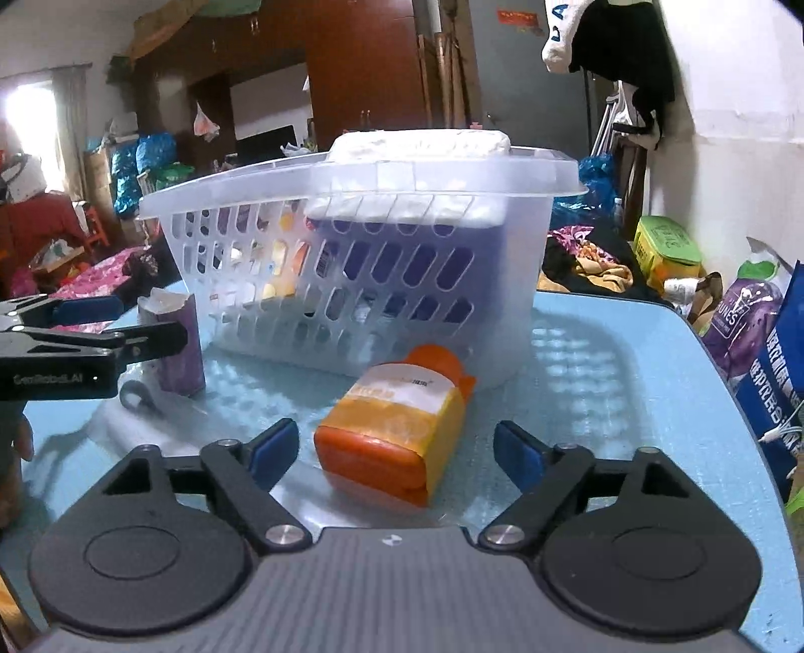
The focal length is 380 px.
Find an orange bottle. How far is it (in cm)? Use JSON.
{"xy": [392, 434], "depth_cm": 13.6}
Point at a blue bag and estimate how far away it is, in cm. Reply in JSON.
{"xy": [155, 150], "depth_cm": 232.0}
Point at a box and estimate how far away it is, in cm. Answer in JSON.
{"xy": [666, 252], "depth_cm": 83.5}
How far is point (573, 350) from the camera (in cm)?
23.9
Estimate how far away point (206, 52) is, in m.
2.079
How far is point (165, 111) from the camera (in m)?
2.418
